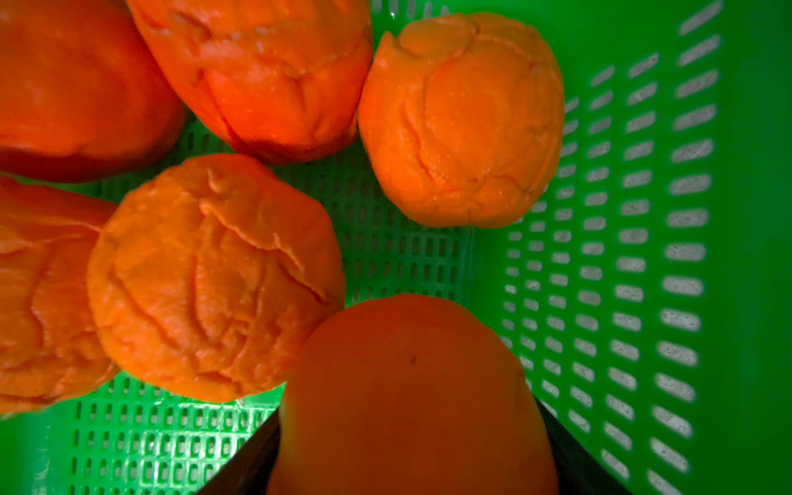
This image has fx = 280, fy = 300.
<question>The green basket at <633, 287> doesn't move. Which direction in the frame, up or down, does the orange at <463, 97> have to travel to reach it?</question>
<answer>Down.</answer>
<question>Is the robot's gripper left of the green basket at <633, 287> in this frame? Write 1 for yes and 0 for no.</question>
<answer>1</answer>
<question>Is the gripper to the right or left of the orange at <463, 97> in the image?</question>
<answer>Left.</answer>
